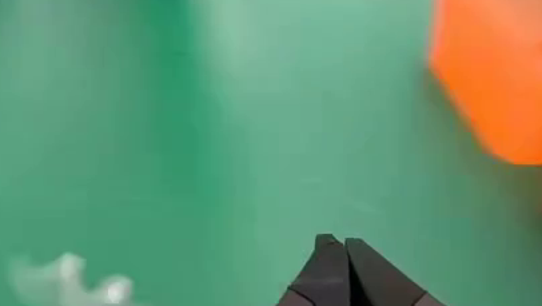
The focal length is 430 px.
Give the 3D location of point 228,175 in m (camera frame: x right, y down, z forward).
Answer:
(-0.022, 0.013, 0.234)

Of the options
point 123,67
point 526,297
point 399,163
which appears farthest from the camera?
point 123,67

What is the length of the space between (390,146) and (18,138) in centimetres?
20.8

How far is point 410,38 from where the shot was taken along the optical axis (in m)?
0.31

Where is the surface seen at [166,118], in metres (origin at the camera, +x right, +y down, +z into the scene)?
(-0.061, -0.020, 0.260)

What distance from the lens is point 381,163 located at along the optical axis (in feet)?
0.78

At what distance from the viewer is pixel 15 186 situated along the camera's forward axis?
229mm

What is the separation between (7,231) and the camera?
21.6 centimetres

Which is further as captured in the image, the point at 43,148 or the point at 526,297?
the point at 43,148

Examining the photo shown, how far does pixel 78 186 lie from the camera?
23.1cm

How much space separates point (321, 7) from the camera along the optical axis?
33.8 cm

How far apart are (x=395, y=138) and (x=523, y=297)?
108mm

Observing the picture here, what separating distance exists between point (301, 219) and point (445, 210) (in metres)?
0.07

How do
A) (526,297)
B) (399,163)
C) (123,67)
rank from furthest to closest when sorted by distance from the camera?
1. (123,67)
2. (399,163)
3. (526,297)

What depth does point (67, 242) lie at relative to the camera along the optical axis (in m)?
0.21

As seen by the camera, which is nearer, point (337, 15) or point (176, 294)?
point (176, 294)

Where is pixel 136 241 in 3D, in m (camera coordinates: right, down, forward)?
(-0.064, 0.043, 0.210)

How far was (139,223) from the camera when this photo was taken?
216 millimetres

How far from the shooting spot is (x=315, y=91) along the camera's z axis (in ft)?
0.90

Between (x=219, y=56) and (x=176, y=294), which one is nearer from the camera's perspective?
(x=176, y=294)

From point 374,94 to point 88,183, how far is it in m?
0.17

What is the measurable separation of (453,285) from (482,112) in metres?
0.10

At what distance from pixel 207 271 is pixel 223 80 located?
13.0 centimetres
